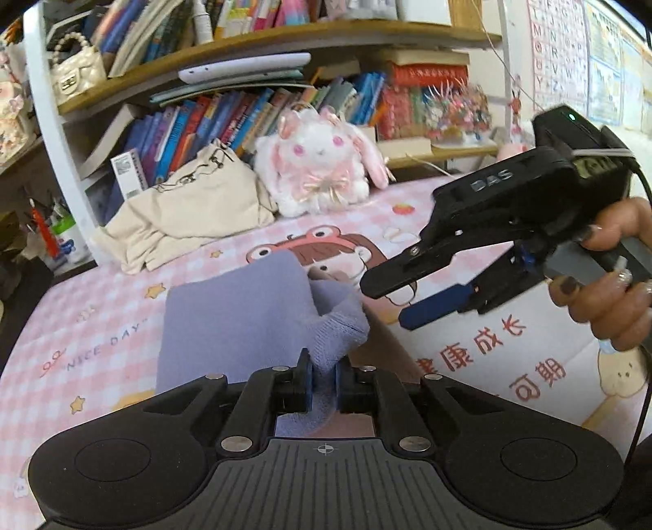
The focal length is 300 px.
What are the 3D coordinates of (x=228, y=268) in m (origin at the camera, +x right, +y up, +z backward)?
(-0.139, 0.018, -0.414)

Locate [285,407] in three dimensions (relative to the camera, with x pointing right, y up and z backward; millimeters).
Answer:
(-14, -43, -96)

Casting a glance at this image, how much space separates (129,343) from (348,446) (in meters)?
0.360

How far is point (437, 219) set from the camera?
0.476ft

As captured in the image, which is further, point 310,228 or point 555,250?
point 310,228

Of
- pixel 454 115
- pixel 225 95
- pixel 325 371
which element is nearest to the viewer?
pixel 325 371

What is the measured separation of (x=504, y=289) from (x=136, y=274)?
51.3 centimetres

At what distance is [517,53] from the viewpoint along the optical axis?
0.441 m

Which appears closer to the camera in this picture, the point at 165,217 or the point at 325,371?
the point at 325,371

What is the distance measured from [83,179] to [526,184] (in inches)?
26.13

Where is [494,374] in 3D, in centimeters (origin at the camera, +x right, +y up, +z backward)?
(14.6, -8.1, -22.8)

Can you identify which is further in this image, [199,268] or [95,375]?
[199,268]

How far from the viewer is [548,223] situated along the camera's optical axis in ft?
0.451

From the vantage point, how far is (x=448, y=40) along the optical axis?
50.2 centimetres

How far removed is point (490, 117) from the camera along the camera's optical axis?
1.923ft

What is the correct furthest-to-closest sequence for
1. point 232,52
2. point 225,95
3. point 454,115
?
1. point 454,115
2. point 225,95
3. point 232,52

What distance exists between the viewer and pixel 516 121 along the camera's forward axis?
546 millimetres

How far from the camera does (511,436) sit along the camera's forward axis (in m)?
0.055

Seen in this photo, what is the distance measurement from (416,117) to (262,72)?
343mm

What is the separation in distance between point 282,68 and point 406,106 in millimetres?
283

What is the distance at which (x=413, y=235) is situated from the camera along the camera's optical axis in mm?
419

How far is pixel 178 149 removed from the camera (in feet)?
1.662

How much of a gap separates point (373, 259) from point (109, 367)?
0.359 meters
